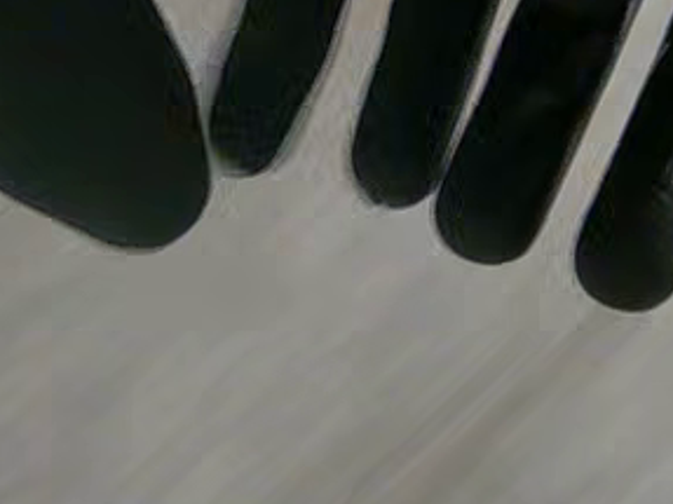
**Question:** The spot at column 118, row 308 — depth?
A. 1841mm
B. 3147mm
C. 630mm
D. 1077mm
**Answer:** C.

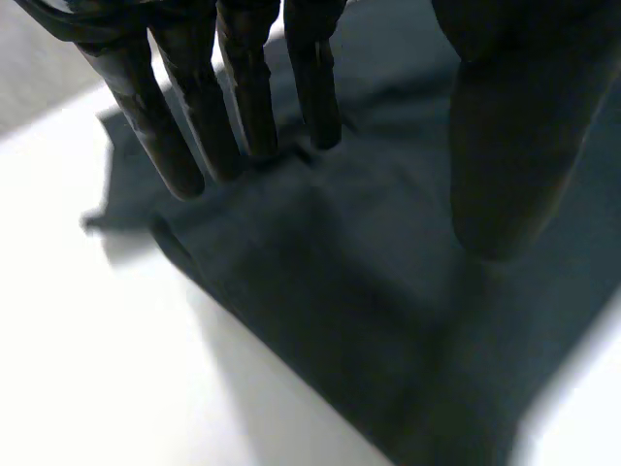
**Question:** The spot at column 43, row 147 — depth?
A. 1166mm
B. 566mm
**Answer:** B.

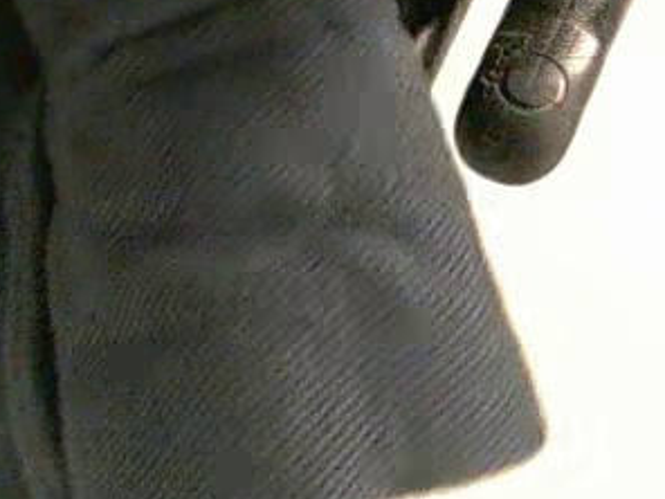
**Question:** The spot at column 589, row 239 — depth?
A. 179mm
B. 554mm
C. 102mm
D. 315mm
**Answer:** B.

